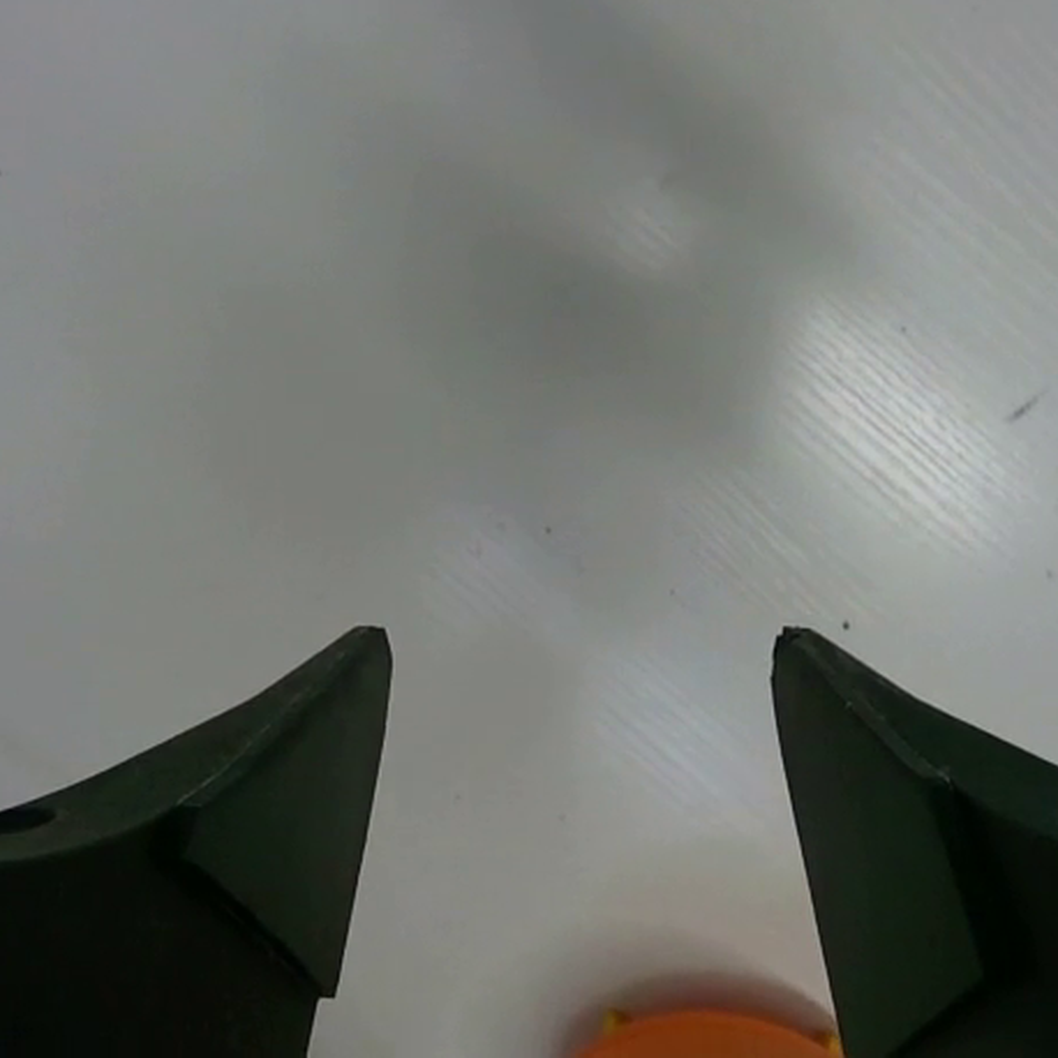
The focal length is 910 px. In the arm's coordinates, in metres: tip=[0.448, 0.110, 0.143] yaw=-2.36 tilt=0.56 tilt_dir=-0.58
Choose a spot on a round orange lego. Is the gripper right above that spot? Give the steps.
Round orange lego: at (701, 1024)
Going straight down, the gripper lands at: (644, 434)
Gap right in the image ≈ 0.027 m
Gap up in the image ≈ -0.238 m
Image right, in the arm's axes = (cos(yaw), sin(yaw)) = (cos(-2.36), sin(-2.36)) = (-0.710, -0.704)
Image up, in the arm's axes = (-sin(yaw), cos(yaw)) = (0.704, -0.710)
Move = gap right · image right + gap up · image up = 0.027 · (-0.710, -0.704) + (-0.238) · (0.704, -0.710) = (-0.187, 0.150) m
Target = tip + move = (0.448, 0.110) + (-0.187, 0.150) = (0.261, 0.260) m
Distance to move = √((-0.187)² + 0.150²) = 0.240 m
Lined up (within 0.02 m)? 0.240 ≥ 0.02, so no
